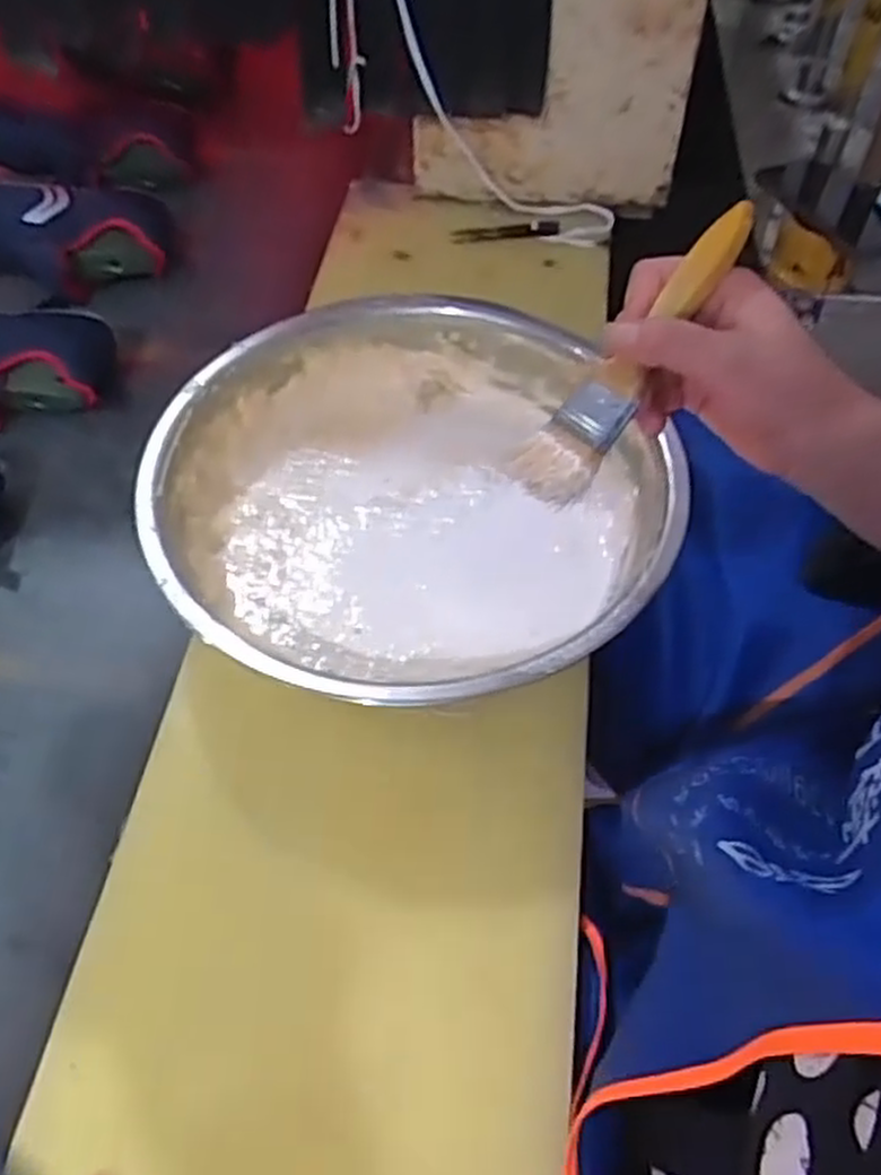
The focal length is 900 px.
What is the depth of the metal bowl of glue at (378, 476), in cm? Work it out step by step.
Edges: (134, 501), (688, 501)
Actual size parallel to the image plane ≈ 36.9 cm
Size in the image = 688 - 134 = 554 px
Depth = focal length · actual size / size in the image = 900 · 36.9 / 554 = 59.9 cm
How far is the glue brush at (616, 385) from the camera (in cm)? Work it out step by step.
Edges: (752, 218), (525, 488)
Actual size parallel to the image plane ≈ 16.2 cm
Size in the image = √((752 - 525)² + (488 - 218)²) = 353 px
Depth = focal length · actual size / size in the image = 900 · 16.2 / 353 = 41.3 cm
